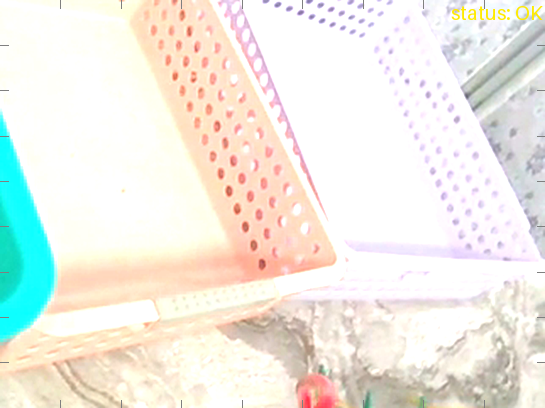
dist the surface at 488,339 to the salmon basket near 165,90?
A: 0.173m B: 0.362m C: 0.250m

B

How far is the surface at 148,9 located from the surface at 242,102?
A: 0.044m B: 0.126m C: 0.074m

B

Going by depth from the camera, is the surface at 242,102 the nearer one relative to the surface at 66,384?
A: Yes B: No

B

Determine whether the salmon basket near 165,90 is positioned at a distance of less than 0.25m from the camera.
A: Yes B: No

B

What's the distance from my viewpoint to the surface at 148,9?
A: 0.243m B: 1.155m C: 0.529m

C

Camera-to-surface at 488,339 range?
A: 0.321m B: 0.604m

B

